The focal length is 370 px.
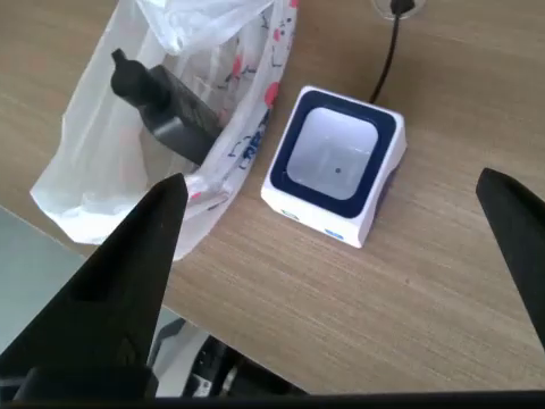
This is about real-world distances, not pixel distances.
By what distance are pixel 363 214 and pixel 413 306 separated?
0.347ft

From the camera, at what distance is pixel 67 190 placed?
381mm

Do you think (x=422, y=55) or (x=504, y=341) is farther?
(x=422, y=55)

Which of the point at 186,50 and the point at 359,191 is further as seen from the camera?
the point at 186,50

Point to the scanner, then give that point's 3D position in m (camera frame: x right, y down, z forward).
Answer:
[334, 161], at (0.052, -0.036, 0.311)

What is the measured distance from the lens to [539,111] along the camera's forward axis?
1.094 ft

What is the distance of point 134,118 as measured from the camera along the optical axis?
1.429ft

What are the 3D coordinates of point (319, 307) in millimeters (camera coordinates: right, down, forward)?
(45, 97, 348)

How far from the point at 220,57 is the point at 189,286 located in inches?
9.84

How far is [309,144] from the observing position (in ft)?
1.044

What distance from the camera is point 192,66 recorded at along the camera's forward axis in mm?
430

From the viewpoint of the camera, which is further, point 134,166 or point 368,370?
point 134,166

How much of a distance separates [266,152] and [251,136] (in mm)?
38

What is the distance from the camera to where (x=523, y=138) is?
0.332 metres

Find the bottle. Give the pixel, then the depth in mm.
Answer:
(165, 105), 318 mm

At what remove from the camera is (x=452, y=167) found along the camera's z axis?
0.344 metres

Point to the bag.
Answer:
(108, 194)

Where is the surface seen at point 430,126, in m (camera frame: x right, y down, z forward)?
(0.158, -0.078, 0.359)

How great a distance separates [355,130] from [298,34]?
0.586ft

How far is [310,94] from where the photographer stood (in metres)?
0.320
